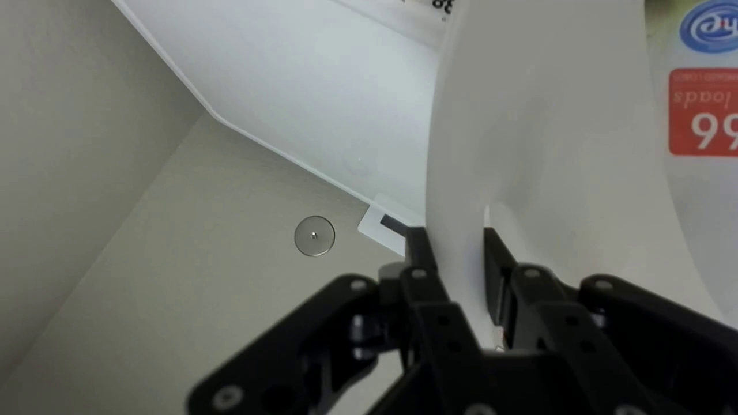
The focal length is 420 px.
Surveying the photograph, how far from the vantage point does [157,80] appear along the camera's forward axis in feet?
3.113

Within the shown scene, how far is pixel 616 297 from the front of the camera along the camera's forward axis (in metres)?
0.114

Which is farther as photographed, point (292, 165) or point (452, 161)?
point (292, 165)

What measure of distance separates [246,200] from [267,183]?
0.070 meters

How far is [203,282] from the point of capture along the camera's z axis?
3.424ft

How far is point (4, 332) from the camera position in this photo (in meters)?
0.898

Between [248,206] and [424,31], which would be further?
[248,206]

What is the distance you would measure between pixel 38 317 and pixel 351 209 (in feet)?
2.493

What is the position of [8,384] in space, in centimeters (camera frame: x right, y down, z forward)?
(-83.5, 40.5, 97.2)

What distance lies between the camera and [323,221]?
3.560 feet

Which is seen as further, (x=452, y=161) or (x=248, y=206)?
(x=248, y=206)

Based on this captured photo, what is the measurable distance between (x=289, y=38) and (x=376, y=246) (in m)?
0.688

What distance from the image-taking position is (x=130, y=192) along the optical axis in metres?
1.039

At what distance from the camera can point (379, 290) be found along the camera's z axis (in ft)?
0.411

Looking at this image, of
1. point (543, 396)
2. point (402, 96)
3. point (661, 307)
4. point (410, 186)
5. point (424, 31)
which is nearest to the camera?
point (543, 396)

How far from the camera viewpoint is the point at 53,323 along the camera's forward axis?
1.008m

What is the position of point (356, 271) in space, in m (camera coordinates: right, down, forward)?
(-0.039, 0.159, 1.060)

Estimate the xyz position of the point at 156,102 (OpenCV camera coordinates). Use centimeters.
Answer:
(-50.0, -24.5, 98.0)

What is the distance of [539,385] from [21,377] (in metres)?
1.277

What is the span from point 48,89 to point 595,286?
2.961 feet

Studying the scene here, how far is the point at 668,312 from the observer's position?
0.351 ft

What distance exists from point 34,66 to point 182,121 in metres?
0.402

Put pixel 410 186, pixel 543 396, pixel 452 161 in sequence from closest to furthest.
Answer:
pixel 543 396 → pixel 452 161 → pixel 410 186
